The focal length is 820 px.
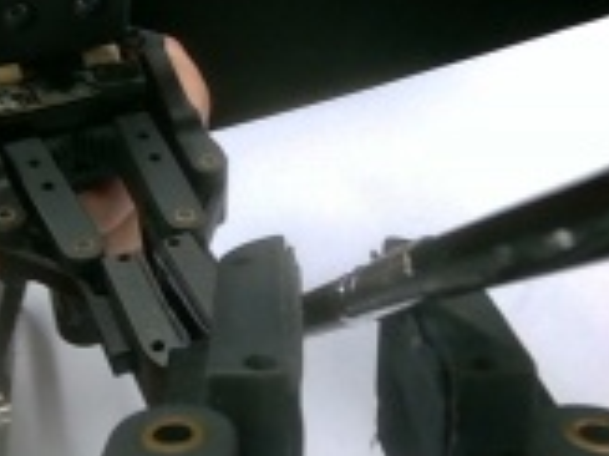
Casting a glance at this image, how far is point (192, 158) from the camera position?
217mm

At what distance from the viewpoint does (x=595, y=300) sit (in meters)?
0.339

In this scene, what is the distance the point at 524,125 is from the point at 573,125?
2.7 centimetres

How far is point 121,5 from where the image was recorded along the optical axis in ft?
0.731

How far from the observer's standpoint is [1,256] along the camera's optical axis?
19.5cm

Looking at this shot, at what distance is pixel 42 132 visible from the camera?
0.220 metres

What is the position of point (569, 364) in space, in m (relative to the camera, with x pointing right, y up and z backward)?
(0.100, -0.052, -0.310)

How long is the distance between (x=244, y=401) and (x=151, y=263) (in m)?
0.129

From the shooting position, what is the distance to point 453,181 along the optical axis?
0.443m

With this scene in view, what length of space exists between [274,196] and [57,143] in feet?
0.823

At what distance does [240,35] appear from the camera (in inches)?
33.62

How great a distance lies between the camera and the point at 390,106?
542mm

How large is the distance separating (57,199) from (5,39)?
48 millimetres

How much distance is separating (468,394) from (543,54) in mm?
531

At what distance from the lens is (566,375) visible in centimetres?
30.6

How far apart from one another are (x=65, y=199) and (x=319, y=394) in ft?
0.515

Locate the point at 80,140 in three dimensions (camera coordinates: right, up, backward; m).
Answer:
(-0.063, 0.025, -0.226)

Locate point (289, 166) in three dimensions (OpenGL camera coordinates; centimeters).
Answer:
(-1.0, 3.7, -49.8)
